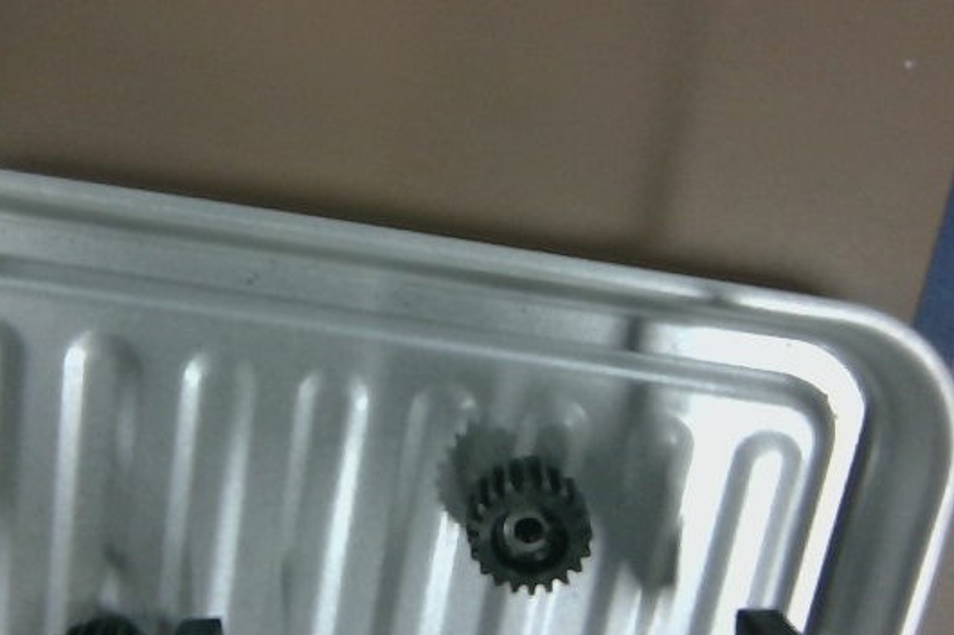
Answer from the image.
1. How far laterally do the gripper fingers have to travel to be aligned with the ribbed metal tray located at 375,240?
Should be 2 cm to the left.
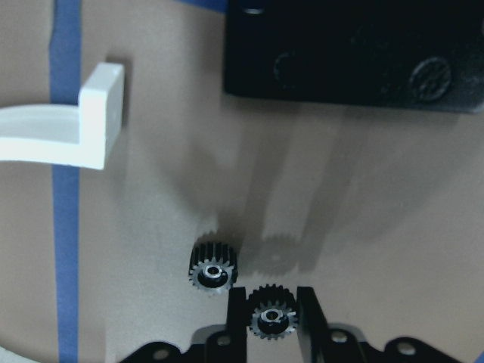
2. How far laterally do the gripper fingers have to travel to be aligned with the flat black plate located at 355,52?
Should be 2 cm to the right.
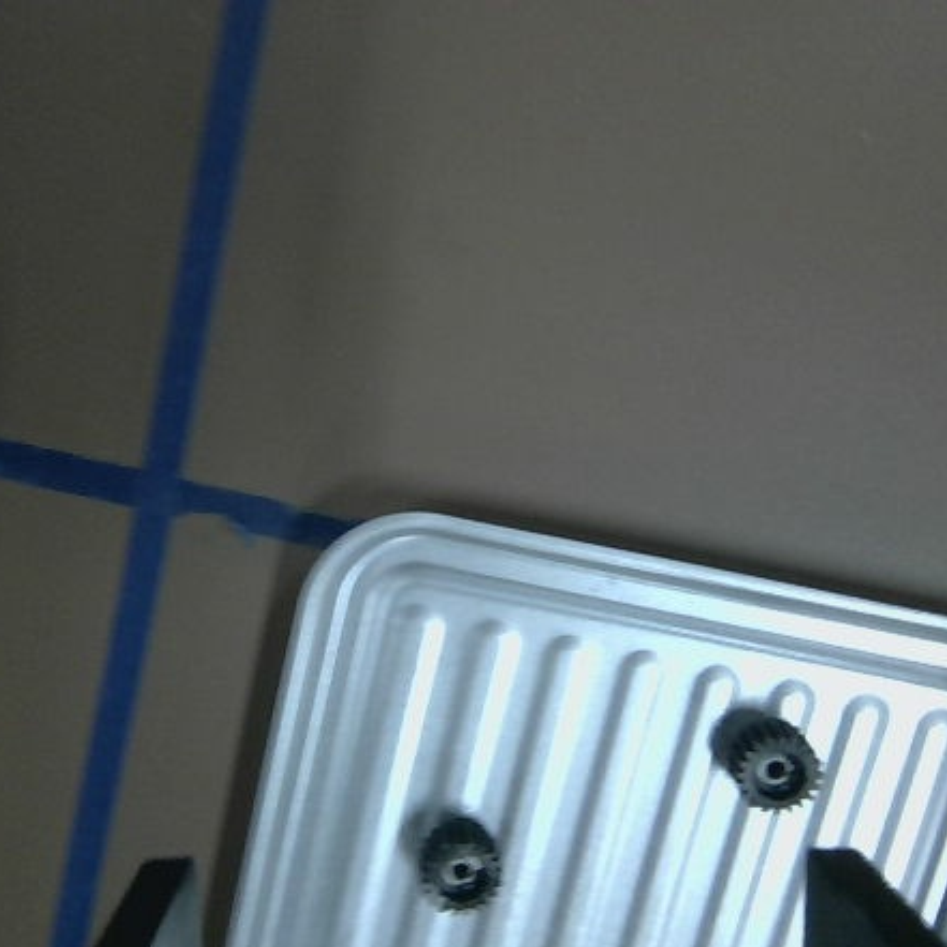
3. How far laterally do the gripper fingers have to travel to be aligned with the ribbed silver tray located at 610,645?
Should be 4 cm to the right.
